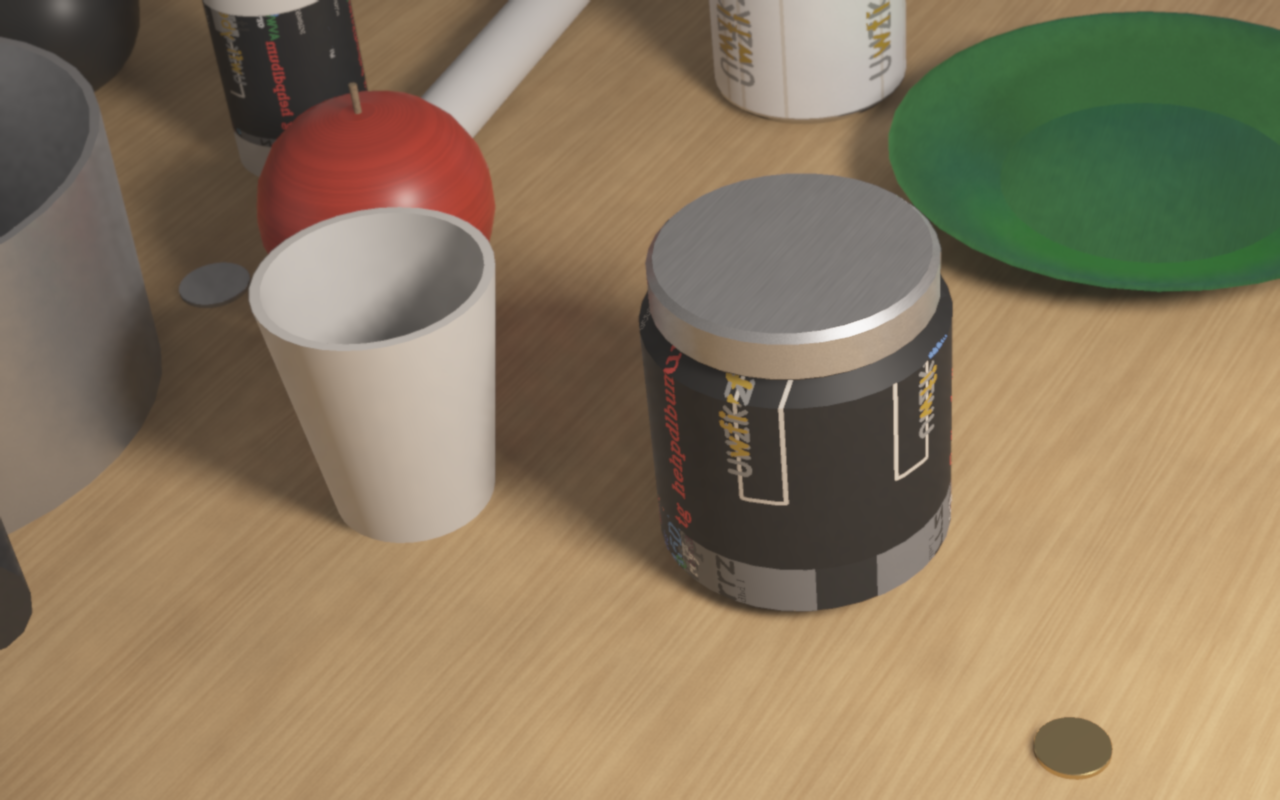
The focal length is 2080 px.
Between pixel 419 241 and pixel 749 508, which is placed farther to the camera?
pixel 419 241

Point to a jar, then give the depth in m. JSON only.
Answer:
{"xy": [799, 390], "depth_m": 0.531}

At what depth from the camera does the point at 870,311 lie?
52.7 centimetres

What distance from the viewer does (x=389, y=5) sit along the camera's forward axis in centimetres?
89.2

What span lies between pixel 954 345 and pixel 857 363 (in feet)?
0.496

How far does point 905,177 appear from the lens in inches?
28.14

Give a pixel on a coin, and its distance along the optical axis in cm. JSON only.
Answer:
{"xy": [214, 285], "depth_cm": 73.3}

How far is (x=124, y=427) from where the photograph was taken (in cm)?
66.6

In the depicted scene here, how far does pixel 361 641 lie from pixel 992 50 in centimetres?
34.7

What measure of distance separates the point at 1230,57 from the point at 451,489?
35.2 cm

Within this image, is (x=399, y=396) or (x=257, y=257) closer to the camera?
(x=399, y=396)

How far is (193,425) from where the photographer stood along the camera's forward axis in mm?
675

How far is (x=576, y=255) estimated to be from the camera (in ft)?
2.401

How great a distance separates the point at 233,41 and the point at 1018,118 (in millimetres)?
288

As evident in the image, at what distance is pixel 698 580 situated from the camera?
0.588m

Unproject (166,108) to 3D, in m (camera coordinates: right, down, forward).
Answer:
(-0.191, -0.118, 0.839)

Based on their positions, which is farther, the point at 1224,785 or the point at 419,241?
the point at 419,241

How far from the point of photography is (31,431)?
628 mm

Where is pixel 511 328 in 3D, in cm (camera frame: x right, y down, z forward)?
(-4.3, -2.4, 70.1)
